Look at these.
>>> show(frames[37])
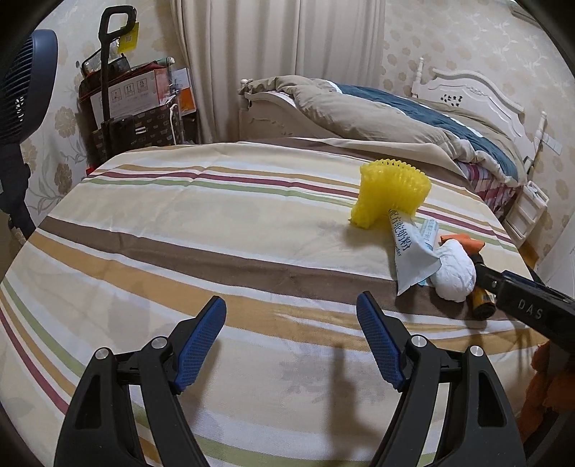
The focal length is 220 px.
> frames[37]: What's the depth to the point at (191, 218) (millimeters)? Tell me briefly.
206 millimetres or so.
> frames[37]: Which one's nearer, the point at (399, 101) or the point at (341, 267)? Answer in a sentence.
It's the point at (341, 267).
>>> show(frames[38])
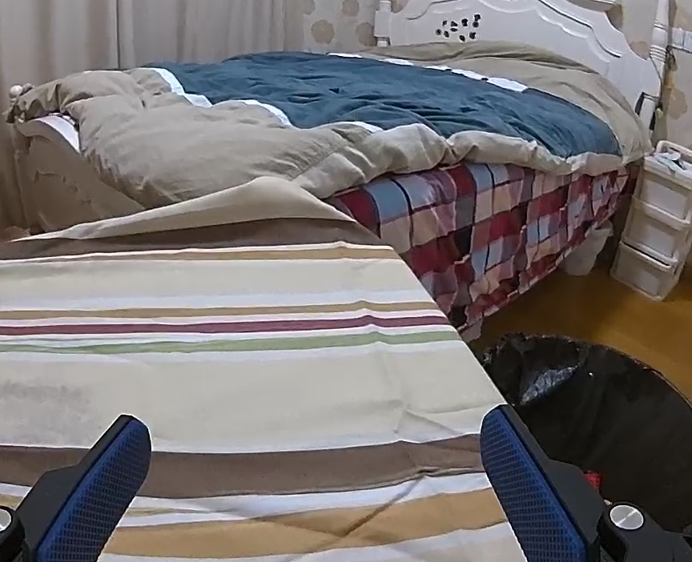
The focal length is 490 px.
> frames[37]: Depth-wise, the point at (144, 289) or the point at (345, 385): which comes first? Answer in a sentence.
It's the point at (345, 385).
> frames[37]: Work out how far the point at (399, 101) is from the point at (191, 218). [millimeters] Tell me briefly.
Somewhere around 1675 millimetres.
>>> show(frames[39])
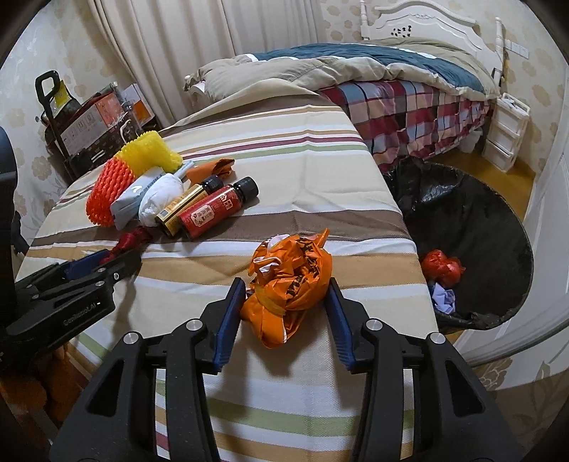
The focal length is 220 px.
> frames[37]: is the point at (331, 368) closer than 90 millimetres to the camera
no
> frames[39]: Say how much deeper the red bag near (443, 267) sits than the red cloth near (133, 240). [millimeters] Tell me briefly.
Close to 114 millimetres.
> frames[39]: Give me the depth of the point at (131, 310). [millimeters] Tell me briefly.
Somewhere near 134 millimetres.
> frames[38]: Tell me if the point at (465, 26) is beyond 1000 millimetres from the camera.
yes
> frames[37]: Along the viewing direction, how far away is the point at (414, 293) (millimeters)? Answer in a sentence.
The camera is 156 millimetres from the point at (414, 293).
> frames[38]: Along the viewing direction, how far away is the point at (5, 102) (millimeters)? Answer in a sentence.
Its depth is about 1470 millimetres.
